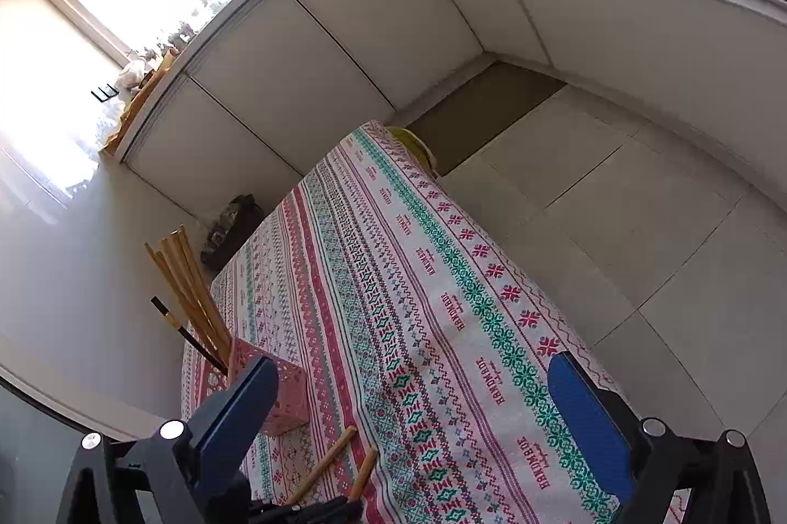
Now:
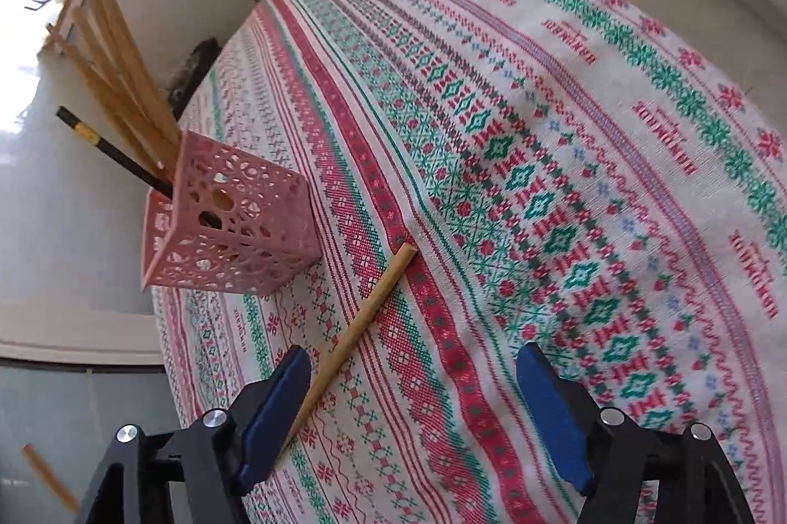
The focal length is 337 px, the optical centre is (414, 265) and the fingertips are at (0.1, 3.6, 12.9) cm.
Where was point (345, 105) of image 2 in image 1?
[332, 327]
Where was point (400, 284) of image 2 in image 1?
[347, 446]
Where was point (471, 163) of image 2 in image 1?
[386, 388]
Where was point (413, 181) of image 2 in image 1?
[359, 391]
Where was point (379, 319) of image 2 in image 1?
[334, 463]
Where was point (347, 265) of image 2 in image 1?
[322, 430]
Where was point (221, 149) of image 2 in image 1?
[254, 350]
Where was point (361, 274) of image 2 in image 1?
[328, 437]
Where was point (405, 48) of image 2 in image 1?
[369, 295]
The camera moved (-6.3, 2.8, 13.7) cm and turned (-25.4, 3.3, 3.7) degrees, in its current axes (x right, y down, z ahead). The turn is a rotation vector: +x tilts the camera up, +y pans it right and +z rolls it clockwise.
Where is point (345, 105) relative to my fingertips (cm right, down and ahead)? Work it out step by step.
Match in image 1: (332, 327)
Lens distortion: too large to triangulate
Depth by eye ≈ 21.3 cm
Right of the camera ≈ -4.8 cm
Down from the camera ≈ -11.2 cm
Offset = (right, down, depth) − fingertips = (-4.8, -11.2, 21.3) − (0.1, 3.6, 12.9) = (-4.9, -14.8, 8.4) cm
Between the fingers? no
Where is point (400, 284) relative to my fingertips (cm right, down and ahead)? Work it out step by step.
Match in image 1: (347, 446)
Lens distortion: too large to triangulate
Depth by eye ≈ 16.9 cm
Right of the camera = (x − centre x) × depth ÷ focal length = (400 − 414) × 16.9 ÷ 337 = -0.7 cm
Down from the camera = (y − centre y) × depth ÷ focal length = (284 − 265) × 16.9 ÷ 337 = 1.0 cm
Offset = (right, down, depth) − fingertips = (-0.7, 1.0, 16.9) − (0.1, 3.6, 12.9) = (-0.8, -2.6, 4.0) cm
Between the fingers? no
